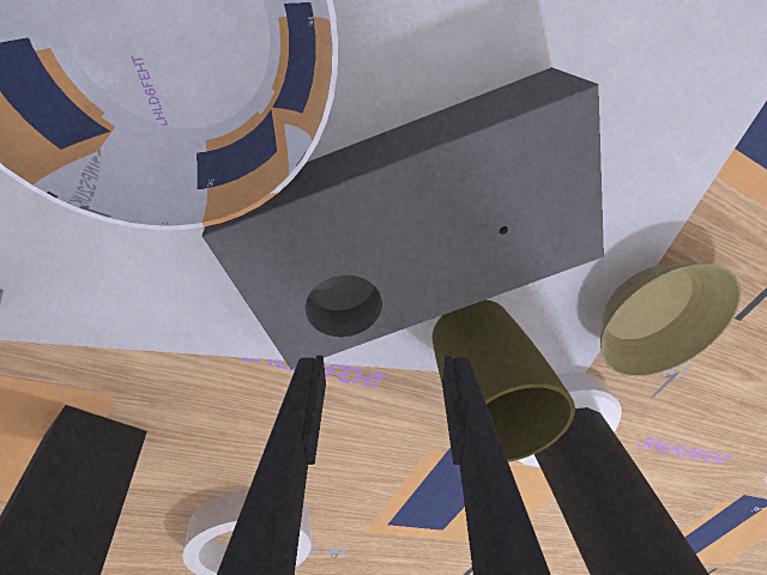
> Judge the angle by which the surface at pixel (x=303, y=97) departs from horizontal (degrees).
Roughly 66 deg
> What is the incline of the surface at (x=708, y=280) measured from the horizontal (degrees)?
Roughly 56 deg
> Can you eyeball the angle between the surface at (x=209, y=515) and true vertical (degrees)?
Roughly 0 deg
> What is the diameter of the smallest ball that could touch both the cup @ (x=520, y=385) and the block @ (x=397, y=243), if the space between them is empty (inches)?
Roughly 1.1 inches
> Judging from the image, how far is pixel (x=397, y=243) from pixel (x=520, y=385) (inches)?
Roughly 3.5 inches
